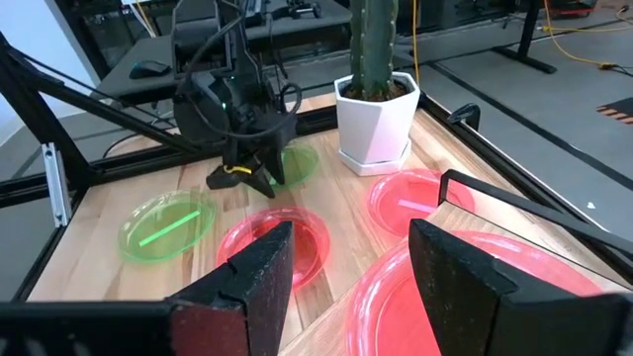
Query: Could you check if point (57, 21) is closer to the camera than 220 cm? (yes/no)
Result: no
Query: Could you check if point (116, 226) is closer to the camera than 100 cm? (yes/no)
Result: yes
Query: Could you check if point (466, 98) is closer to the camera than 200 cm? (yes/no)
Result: no
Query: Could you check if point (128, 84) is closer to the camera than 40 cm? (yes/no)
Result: no
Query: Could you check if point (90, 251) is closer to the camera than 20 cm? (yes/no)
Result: no
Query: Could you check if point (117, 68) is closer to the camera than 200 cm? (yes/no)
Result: yes
